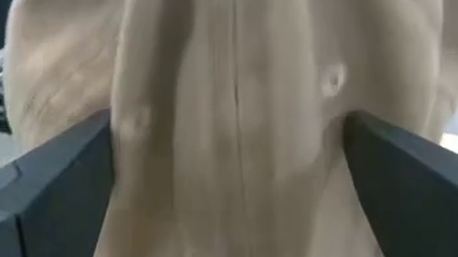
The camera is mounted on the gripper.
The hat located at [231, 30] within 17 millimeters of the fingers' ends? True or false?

false

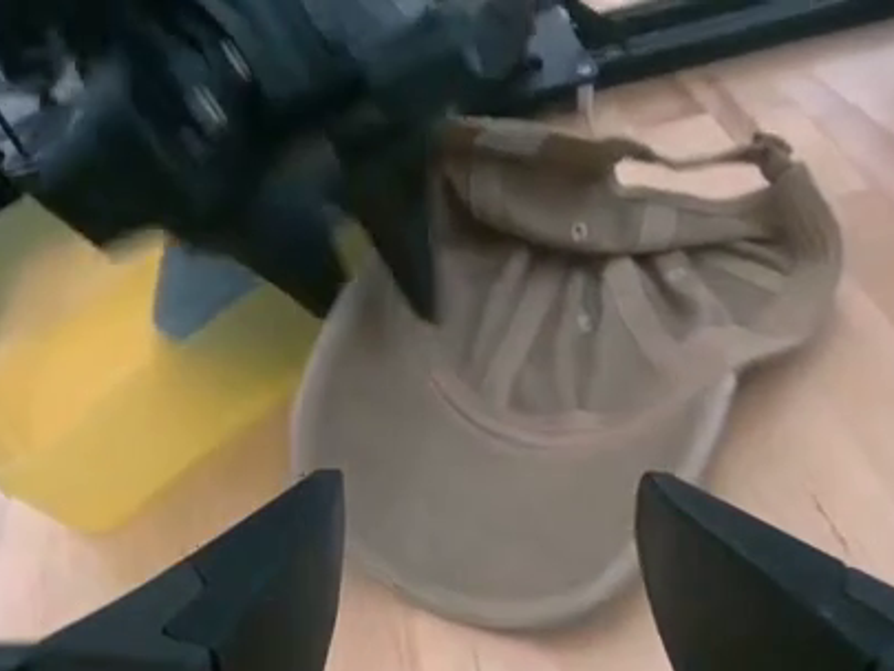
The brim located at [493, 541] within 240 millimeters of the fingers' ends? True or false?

true

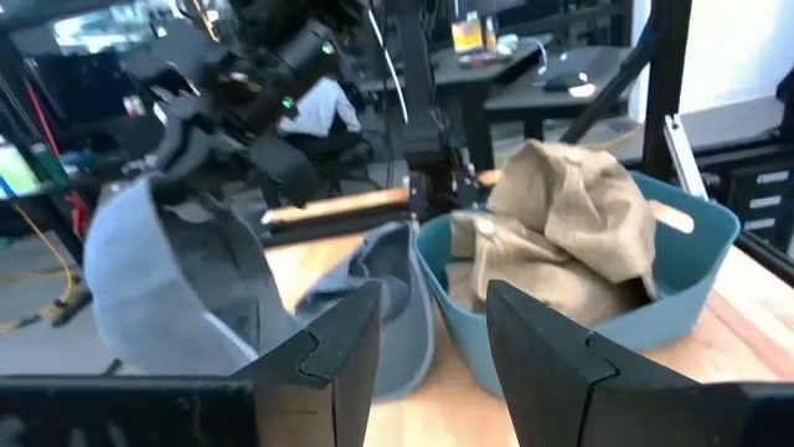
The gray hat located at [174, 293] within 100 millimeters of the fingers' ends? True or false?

false

